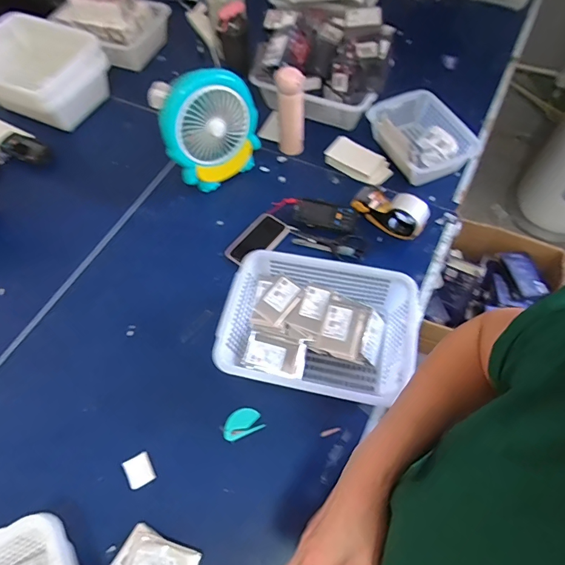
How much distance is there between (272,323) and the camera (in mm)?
826

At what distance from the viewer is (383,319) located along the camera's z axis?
0.854 meters

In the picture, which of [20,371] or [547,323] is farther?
[20,371]

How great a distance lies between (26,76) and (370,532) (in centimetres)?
165.8

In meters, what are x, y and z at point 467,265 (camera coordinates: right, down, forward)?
(0.535, -0.050, 1.167)

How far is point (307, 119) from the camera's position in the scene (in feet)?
3.749

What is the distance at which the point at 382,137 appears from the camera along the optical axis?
108.1cm

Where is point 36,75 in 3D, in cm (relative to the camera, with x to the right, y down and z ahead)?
(-83.7, -70.5, 137.2)

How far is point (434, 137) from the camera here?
3.483 ft

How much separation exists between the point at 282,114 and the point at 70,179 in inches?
24.74

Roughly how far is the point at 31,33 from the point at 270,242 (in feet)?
3.589

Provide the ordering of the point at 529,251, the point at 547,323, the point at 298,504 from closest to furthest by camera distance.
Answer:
the point at 547,323 → the point at 298,504 → the point at 529,251

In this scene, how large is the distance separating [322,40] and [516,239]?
2.570 feet

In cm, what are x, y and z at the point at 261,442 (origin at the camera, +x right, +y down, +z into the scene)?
(-3.9, 30.2, 75.9)

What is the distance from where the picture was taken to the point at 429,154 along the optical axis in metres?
1.083

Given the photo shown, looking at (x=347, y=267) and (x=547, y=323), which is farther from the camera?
(x=347, y=267)

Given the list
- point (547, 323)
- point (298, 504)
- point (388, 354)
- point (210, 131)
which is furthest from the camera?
point (210, 131)

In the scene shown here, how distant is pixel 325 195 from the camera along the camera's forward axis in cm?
105.2

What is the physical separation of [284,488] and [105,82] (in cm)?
128.7

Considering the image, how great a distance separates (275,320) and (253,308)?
5.2 centimetres

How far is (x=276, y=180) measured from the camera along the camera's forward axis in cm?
109.3

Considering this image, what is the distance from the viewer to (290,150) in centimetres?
114.4

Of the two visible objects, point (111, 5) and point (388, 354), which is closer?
point (388, 354)
